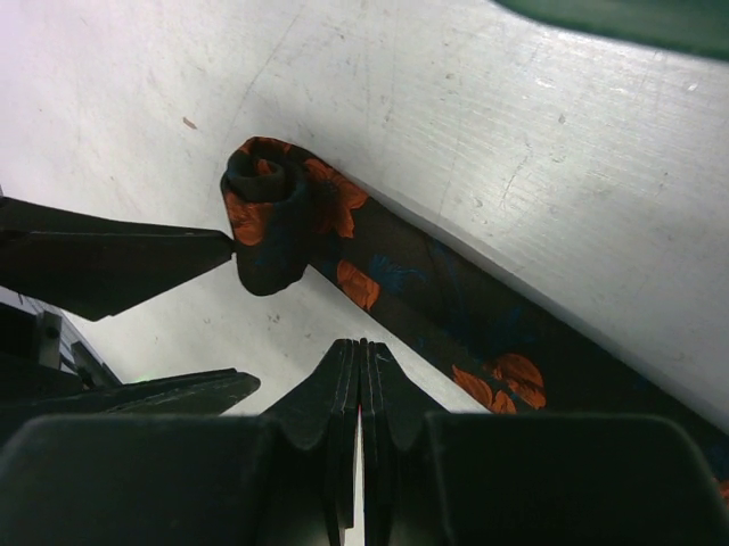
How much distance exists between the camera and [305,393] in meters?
0.092

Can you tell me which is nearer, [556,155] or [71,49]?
[556,155]

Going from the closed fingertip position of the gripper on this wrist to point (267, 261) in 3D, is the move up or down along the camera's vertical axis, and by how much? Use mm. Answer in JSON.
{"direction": "up", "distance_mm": 23}

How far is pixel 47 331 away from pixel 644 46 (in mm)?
228

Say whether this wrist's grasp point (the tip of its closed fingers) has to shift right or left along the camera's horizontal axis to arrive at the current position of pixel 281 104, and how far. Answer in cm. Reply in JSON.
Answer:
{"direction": "left", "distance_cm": 3.1}

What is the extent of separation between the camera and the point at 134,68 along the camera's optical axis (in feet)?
0.821

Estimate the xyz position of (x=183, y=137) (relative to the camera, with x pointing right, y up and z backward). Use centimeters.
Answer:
(-9.7, 7.3, -24.2)

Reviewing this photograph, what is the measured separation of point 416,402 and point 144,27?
243mm

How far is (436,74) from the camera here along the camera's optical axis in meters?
0.139

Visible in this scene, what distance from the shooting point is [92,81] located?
287 mm

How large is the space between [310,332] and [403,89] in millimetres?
130

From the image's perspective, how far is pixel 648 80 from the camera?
10.6 cm

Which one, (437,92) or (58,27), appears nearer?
(437,92)

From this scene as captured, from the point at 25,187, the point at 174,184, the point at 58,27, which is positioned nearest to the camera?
the point at 174,184

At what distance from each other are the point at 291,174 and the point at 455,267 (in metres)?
0.070

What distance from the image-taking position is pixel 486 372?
0.514 ft

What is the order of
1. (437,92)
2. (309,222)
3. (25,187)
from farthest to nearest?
(25,187) > (309,222) > (437,92)

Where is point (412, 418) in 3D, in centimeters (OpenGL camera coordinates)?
(0.9, -2.6, -7.8)

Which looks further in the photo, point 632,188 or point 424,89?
point 424,89

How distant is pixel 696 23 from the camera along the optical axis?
9.7 cm

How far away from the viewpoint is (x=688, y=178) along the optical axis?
108mm

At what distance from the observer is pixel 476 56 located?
0.425 feet

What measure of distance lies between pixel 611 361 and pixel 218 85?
0.197 meters

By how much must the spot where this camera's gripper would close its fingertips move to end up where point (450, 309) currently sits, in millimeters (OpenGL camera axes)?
(34, 5, -10)

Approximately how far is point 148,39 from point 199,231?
131mm

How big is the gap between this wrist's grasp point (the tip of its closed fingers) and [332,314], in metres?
0.066

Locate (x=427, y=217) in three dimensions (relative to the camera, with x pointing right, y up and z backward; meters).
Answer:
(0.023, 0.019, -0.160)
